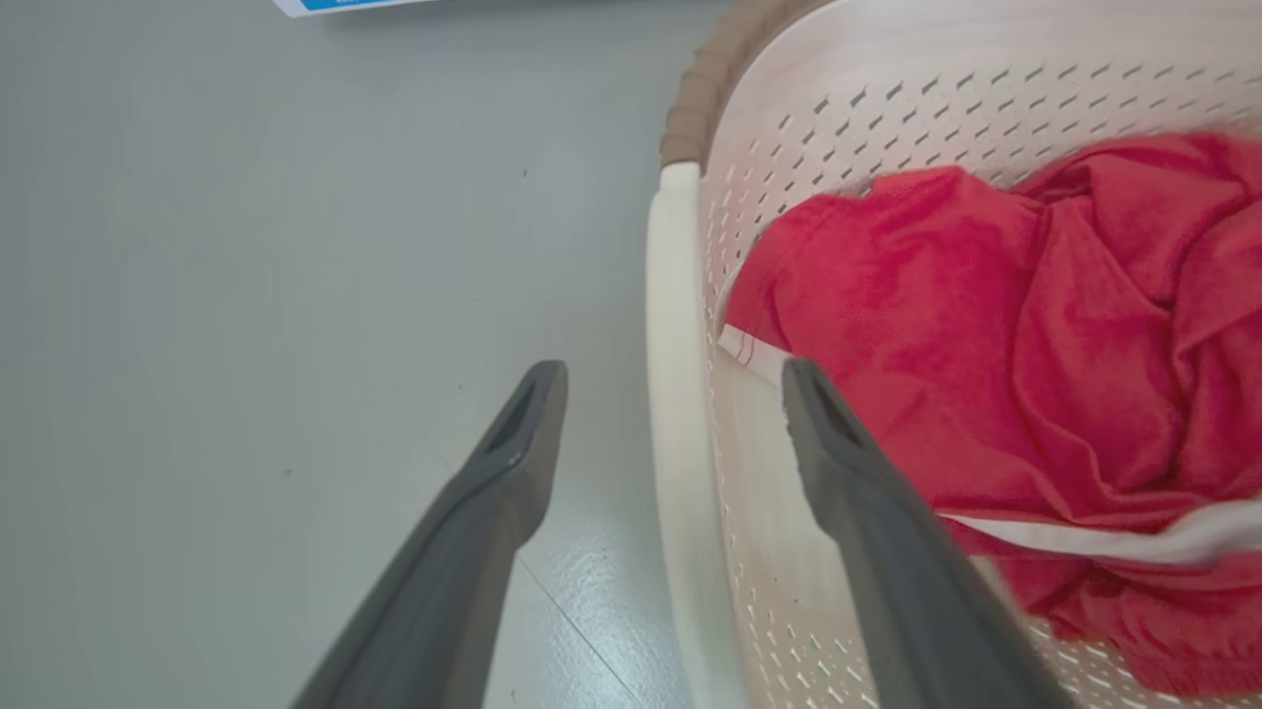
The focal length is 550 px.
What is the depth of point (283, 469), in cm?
23.7
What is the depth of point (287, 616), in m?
0.228
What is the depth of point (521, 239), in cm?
25.9
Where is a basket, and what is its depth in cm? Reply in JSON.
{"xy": [974, 43], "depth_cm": 16.3}
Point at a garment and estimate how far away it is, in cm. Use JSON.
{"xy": [1082, 334], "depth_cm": 20.5}
